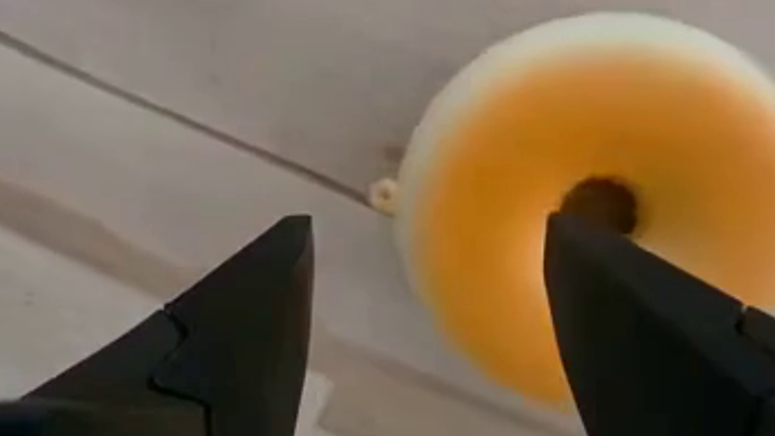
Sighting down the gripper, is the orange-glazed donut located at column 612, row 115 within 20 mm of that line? no
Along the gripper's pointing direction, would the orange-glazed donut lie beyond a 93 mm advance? no
